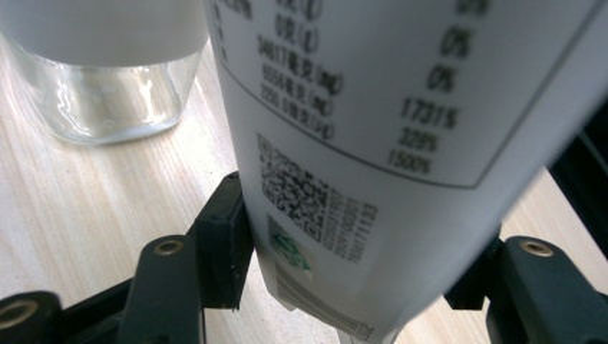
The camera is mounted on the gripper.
Q1. What's the distance to the pouch located at [373, 144] from the camera position? Roughly is fine.
A1. 0.04 m

Q2. Give the depth of the spot at [38, 50] relative to the camera. Roughly is fine.
A2. 0.10 m

Q3. distance from camera to the spot at [512, 101]? Roughly is fine.
A3. 0.04 m

